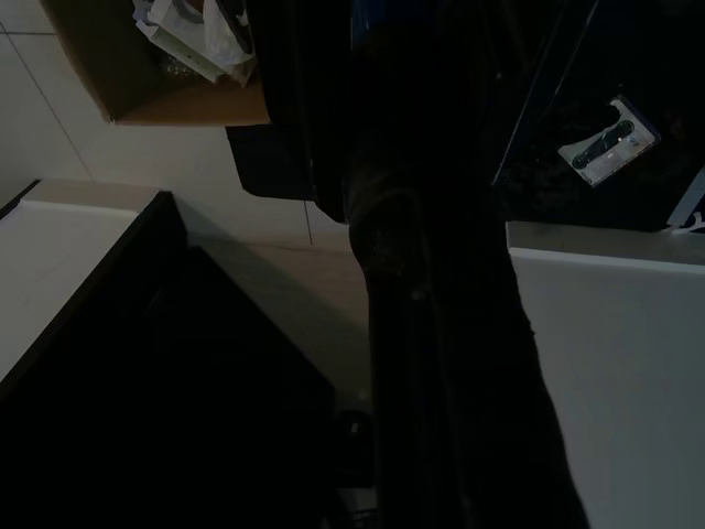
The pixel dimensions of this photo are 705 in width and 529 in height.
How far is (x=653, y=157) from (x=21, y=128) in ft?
3.448

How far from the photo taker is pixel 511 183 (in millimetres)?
663

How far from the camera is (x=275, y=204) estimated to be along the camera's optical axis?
2.583ft

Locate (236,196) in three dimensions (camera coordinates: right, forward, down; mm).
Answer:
(-225, 789, -138)

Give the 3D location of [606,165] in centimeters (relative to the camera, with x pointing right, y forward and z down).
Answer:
(36.3, 63.1, -15.5)

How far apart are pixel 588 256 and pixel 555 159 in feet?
0.587

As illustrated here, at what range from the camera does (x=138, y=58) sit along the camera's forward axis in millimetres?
573

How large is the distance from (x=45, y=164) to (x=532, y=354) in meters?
1.005

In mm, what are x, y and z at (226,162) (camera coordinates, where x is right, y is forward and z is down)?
(-230, 742, -189)

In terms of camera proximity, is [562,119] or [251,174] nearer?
[562,119]

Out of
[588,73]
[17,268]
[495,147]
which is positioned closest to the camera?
[495,147]

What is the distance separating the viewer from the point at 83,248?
2.415ft

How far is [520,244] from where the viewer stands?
0.719m

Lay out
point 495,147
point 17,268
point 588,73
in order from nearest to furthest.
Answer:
1. point 495,147
2. point 588,73
3. point 17,268

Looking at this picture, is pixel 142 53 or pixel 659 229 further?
pixel 659 229

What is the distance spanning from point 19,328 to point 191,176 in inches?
14.13

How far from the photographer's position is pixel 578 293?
26.38 inches

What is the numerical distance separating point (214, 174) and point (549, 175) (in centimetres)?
55.7

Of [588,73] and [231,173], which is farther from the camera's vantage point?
[231,173]

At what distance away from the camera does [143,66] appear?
1.917 feet

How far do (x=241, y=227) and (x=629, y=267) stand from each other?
0.686 m

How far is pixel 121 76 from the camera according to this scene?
1.812 ft

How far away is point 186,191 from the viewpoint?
0.798m
